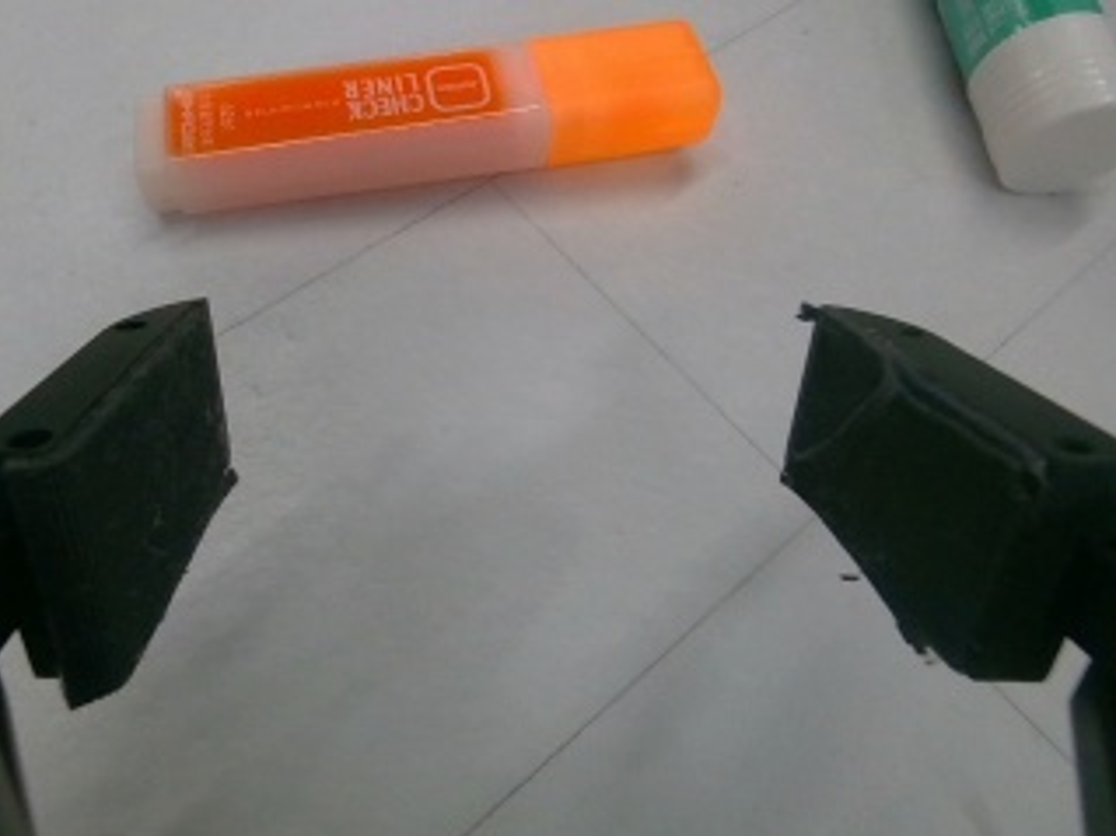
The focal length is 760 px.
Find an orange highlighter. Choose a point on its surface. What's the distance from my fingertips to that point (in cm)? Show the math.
Where the fingertips would meet: at (491, 387), depth ~ 10.8 cm
Orange highlighter: at (558, 99), depth ~ 14.8 cm
Forward = object depth - fingertip depth = 14.8 - 10.8 = 4.0 cm
Right of the fingertips ~ 1.5 cm
Down from the fingertips ~ -5.8 cm
Total distance = sqrt(forward**2 + right**2 + down**2) = sqrt(4.0**2 + 1.5**2 + (-5.8)**2) = 7.2 cm
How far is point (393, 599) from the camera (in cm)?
12.3
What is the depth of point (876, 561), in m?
0.086
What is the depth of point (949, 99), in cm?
17.8
